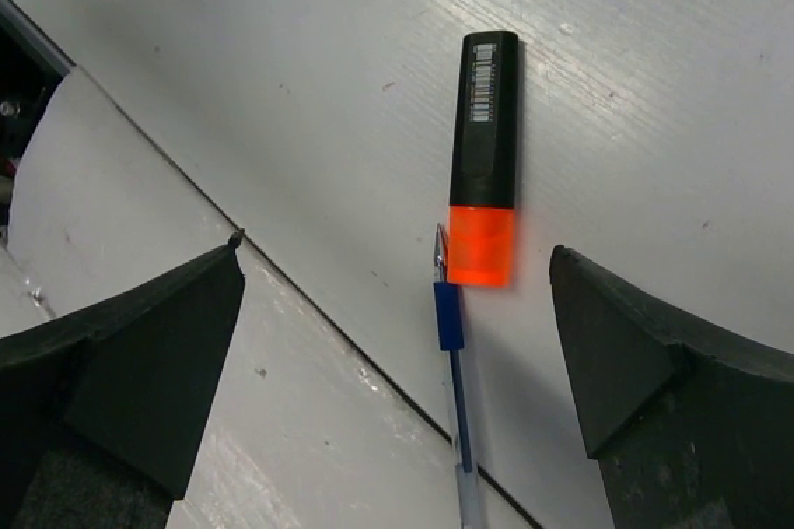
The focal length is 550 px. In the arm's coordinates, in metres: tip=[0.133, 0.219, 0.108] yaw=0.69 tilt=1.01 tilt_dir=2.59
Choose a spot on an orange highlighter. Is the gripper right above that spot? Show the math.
Orange highlighter: at (488, 158)
Going straight down, the gripper lands at: (493, 247)
Error right in the picture ≈ -0.001 m
Error up in the picture ≈ 0.035 m
Picture right, in the arm's axes = (cos(yaw), sin(yaw)) = (cos(0.69), sin(0.69)) = (0.771, 0.637)
Picture up, in the arm's axes = (-sin(yaw), cos(yaw)) = (-0.637, 0.771)
Move = error right × picture right + error up × picture up = -0.001 × (0.771, 0.637) + 0.035 × (-0.637, 0.771) = (-0.023, 0.026) m
Goal = tip + move = (0.133, 0.219) + (-0.023, 0.026) = (0.110, 0.245) m
Distance to move = √((-0.023)² + 0.026²) = 0.035 m
Lined up (within 0.02 m)? 0.035 ≥ 0.02, so no
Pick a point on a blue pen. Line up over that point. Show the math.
Blue pen: at (453, 389)
Going straight down, the gripper lands at: (493, 247)
Error right in the picture ≈ -0.021 m
Error up in the picture ≈ -0.062 m
Picture right, in the arm's axes = (cos(yaw), sin(yaw)) = (cos(0.69), sin(0.69)) = (0.771, 0.637)
Picture up, in the arm's axes = (-sin(yaw), cos(yaw)) = (-0.637, 0.771)
Move = error right × picture right + error up × picture up = -0.021 × (0.771, 0.637) + (-0.062) × (-0.637, 0.771) = (0.023, -0.061) m
Goal = tip + move = (0.133, 0.219) + (0.023, -0.061) = (0.156, 0.158) m
Distance to move = √(0.023² + (-0.061)²) = 0.065 m
Lined up before moving (within 0.02 m)? 0.065 ≥ 0.02, so no
